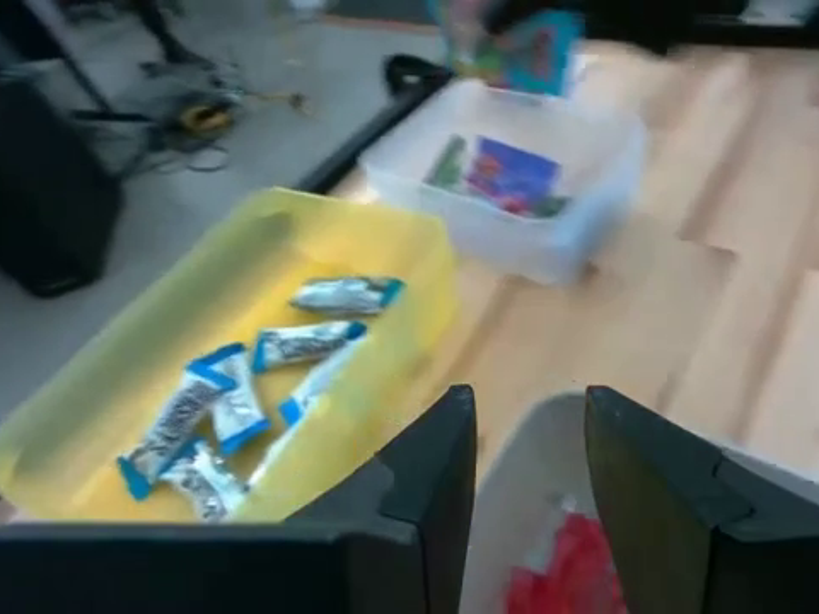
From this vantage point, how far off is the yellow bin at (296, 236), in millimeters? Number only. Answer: 452
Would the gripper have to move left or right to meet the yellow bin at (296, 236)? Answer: left
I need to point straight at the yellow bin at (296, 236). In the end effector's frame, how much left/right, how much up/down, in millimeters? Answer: left by 163 and down by 40
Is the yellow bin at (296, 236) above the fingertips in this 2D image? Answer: yes
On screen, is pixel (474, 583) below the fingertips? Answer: yes
